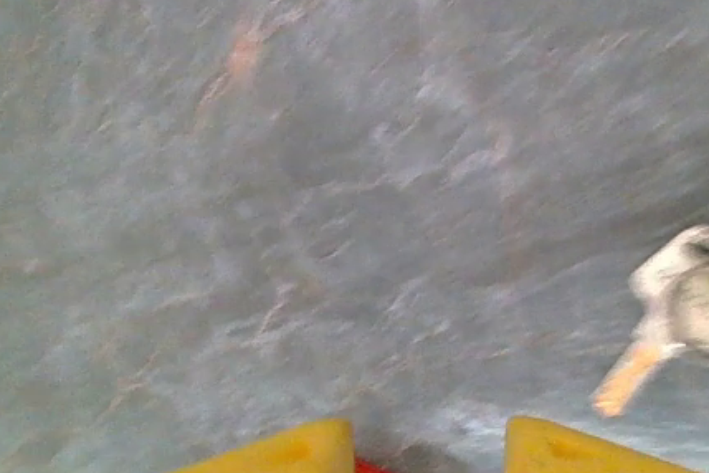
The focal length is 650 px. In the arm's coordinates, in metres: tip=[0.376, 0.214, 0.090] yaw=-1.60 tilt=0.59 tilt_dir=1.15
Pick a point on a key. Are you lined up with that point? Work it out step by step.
Key: pixel (685, 306)
Going straight down, the gripper lands at: (591, 292)
Gap right in the picture ≈ 0.021 m
Gap up in the picture ≈ 0.001 m
Picture right, in the arm's axes = (cos(yaw), sin(yaw)) = (cos(-1.60), sin(-1.60)) = (-0.029, -1.000)
Picture up, in the arm's axes = (-sin(yaw), cos(yaw)) = (1.000, -0.029)
Move = gap right × picture right + gap up × picture up = 0.021 × (-0.029, -1.000) + 0.001 × (1.000, -0.029) = (0.000, -0.021) m
Target = tip + move = (0.376, 0.214) + (0.000, -0.021) = (0.376, 0.193) m
Length of the move = √(0.000² + (-0.021)²) = 0.021 m
Lined up (within 0.02 m)? 0.021 ≥ 0.02, so no
